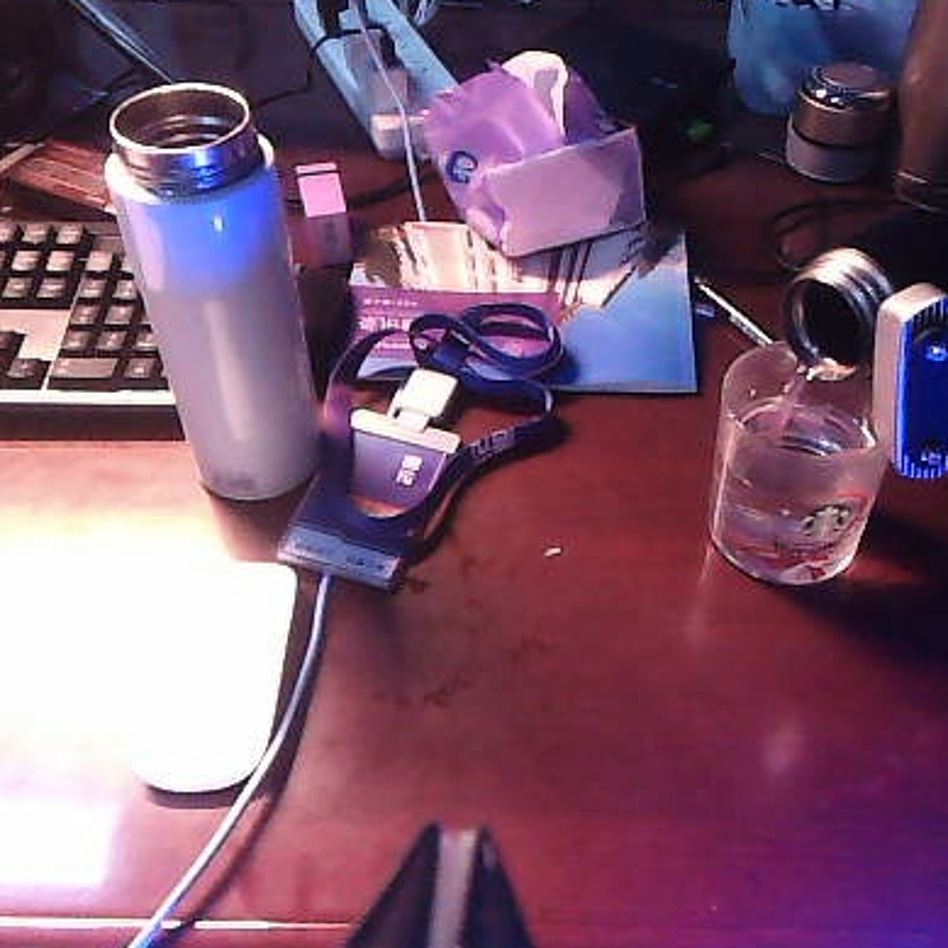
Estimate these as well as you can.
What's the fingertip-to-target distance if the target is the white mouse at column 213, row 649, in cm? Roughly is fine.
43 centimetres.
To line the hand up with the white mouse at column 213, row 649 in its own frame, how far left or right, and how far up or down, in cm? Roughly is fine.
15 centimetres left, then 25 centimetres down.
